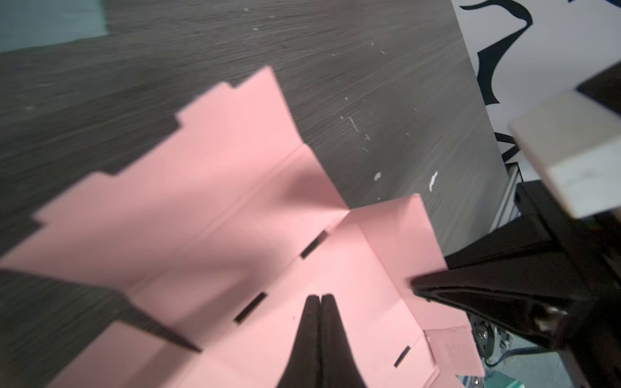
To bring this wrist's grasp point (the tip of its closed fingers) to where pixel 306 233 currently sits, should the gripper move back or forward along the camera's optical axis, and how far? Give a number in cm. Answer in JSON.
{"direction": "forward", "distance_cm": 2.5}

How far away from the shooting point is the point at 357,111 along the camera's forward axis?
225mm

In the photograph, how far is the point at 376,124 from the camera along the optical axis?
0.239 m

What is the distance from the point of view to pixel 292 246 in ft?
0.380

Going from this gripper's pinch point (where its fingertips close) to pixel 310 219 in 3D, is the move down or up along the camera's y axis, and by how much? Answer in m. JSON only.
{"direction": "up", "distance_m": 0.033}

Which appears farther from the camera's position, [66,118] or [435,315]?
[435,315]

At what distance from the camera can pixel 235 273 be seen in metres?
0.105

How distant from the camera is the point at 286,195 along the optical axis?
108 millimetres

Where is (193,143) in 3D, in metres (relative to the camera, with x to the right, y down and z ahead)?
(-0.042, -0.013, 0.073)

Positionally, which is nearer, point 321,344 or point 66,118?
point 321,344

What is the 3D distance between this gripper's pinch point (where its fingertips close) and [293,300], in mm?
36

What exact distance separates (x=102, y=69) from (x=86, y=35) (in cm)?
1.6

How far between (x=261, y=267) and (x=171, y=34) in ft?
0.471

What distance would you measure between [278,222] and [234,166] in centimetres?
3.6

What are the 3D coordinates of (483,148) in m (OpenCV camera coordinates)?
(0.312, -0.064, 0.411)

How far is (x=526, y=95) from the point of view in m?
0.445

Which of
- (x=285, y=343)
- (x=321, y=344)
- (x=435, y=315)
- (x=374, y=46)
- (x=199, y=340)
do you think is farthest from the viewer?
(x=374, y=46)

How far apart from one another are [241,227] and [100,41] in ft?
0.400

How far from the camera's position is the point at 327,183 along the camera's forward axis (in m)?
0.119

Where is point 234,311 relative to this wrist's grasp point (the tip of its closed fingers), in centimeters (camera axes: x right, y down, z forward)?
(-4.1, 0.9, 1.5)

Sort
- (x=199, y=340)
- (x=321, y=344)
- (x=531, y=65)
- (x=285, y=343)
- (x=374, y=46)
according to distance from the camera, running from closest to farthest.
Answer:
1. (x=321, y=344)
2. (x=199, y=340)
3. (x=285, y=343)
4. (x=374, y=46)
5. (x=531, y=65)

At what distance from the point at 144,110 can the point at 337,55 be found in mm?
171

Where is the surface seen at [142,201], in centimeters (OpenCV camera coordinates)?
(-5.9, 0.5, 7.3)

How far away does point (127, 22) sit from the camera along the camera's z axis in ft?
0.404

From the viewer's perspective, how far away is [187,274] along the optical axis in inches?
3.76

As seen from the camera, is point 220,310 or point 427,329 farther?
point 427,329

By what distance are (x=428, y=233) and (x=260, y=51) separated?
169mm
